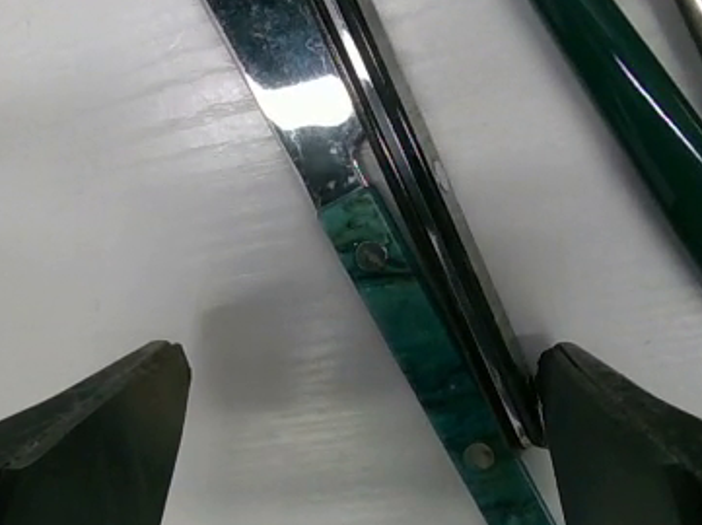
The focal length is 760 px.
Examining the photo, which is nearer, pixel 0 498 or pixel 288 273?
pixel 0 498

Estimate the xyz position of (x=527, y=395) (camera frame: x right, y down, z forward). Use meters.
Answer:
(0.035, 0.026, 0.147)

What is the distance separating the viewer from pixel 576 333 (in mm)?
147

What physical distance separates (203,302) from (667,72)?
0.099 meters

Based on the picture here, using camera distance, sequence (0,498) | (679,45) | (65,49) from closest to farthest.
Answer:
(0,498), (679,45), (65,49)

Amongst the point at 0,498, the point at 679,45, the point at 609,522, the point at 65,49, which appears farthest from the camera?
the point at 65,49

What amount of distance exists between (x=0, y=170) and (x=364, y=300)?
0.080 m

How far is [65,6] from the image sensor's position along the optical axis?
0.484 feet

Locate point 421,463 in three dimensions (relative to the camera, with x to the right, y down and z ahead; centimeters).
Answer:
(1.5, 4.3, 16.0)

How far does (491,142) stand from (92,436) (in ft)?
0.275

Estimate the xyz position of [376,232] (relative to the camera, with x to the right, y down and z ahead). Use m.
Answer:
(0.005, -0.005, 0.139)

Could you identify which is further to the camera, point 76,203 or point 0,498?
point 76,203

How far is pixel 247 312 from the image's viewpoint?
0.158 meters

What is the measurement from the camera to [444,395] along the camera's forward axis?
145 mm

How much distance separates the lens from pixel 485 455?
14.8cm

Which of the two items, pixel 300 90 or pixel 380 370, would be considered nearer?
pixel 300 90

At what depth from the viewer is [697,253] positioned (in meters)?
0.131

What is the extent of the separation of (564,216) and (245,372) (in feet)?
0.239

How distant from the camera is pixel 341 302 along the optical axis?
15.4 centimetres

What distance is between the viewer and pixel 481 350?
0.144 m

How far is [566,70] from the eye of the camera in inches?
5.27

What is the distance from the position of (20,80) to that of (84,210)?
0.092 feet

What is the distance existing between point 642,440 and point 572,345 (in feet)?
0.167
